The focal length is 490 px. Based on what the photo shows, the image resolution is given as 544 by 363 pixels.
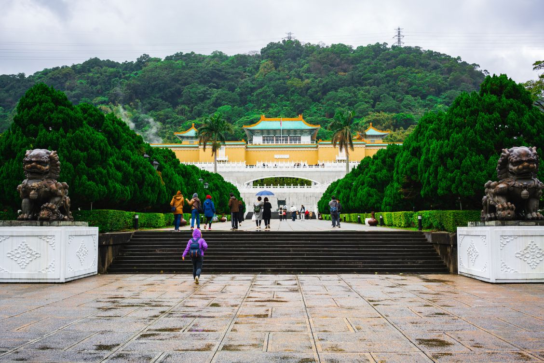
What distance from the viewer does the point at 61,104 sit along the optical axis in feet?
41.1

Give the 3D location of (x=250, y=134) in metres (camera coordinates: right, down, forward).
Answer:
(-2.63, -5.69, 59.69)

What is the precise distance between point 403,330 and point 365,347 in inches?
30.3

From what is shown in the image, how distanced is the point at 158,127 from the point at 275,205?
123 feet

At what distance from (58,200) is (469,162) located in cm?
923

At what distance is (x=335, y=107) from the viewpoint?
77.3 metres

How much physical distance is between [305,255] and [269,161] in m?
44.4

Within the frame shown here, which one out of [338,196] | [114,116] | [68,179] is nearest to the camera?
[68,179]

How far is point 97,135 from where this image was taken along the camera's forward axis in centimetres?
1283

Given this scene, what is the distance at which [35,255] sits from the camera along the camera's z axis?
8.38 metres

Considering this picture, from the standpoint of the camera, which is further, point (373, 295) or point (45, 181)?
point (45, 181)

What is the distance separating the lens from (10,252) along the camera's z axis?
8375mm

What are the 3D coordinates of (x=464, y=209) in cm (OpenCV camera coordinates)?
(509, 75, 1293)

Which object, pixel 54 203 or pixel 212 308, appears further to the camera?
pixel 54 203

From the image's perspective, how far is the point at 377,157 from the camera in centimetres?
2195

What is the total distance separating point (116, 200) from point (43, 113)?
3.02 metres

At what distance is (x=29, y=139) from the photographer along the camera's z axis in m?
11.7

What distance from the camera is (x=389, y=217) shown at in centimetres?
1881

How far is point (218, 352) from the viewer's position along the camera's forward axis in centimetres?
411

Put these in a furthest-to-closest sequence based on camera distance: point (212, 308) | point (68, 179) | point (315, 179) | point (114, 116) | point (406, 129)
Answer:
point (406, 129), point (315, 179), point (114, 116), point (68, 179), point (212, 308)

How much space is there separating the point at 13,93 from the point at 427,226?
8161 centimetres

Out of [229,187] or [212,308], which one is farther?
[229,187]

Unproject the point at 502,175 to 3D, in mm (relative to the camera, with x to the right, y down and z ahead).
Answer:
(4249, -111, 9000)
